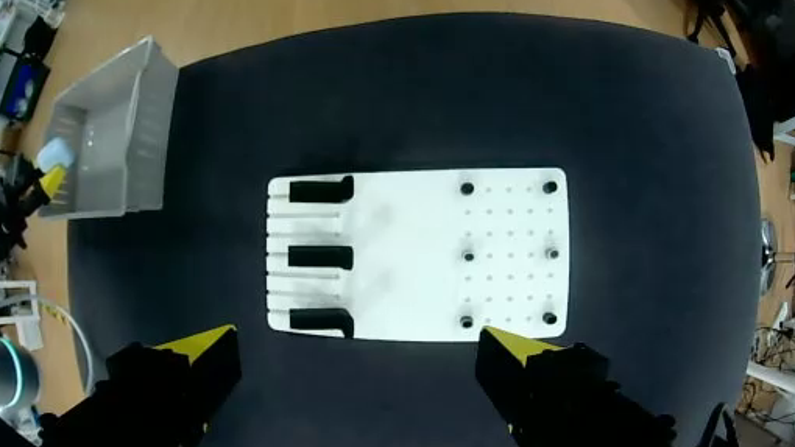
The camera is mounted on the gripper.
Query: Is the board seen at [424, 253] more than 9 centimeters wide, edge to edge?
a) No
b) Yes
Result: b
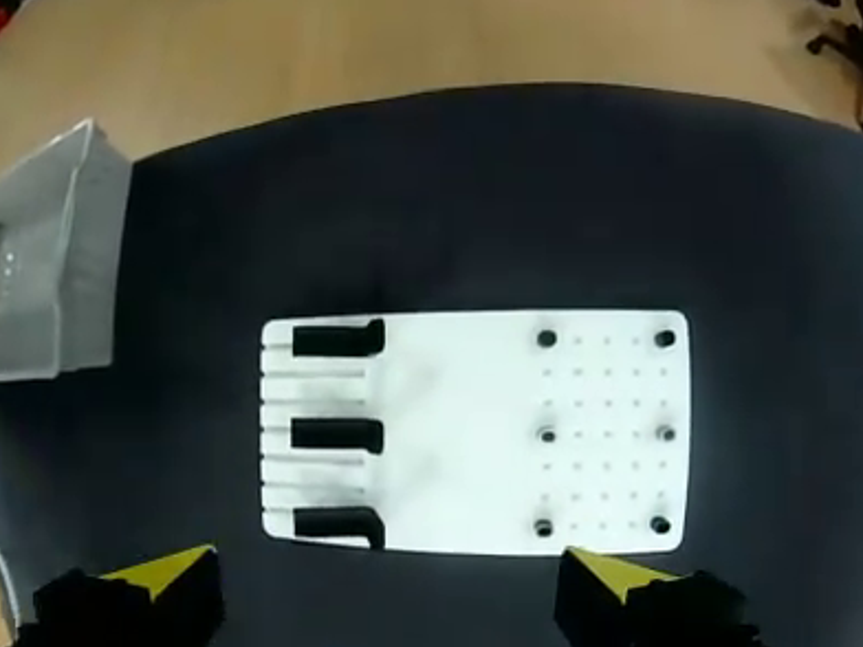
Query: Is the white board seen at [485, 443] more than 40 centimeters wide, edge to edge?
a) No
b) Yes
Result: a
